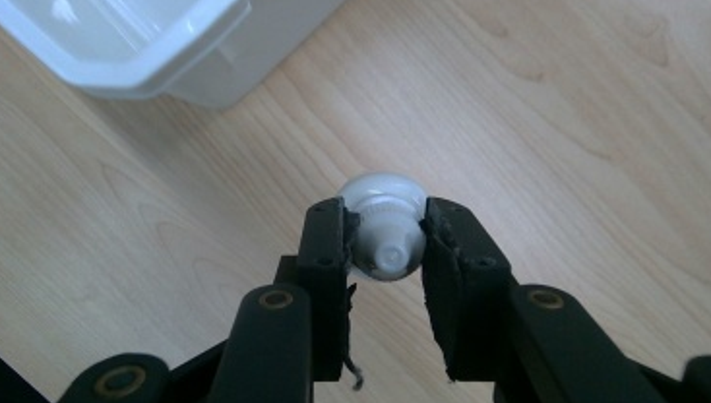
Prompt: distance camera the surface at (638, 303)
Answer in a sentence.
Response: Its depth is about 0.263 m.

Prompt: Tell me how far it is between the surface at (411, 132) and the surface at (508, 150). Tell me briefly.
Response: Around 0.059 m, point to point.

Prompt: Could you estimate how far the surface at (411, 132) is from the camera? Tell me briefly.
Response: About 0.246 m from the camera.

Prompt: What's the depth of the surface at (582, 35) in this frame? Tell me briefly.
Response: 0.248 m, roughly.

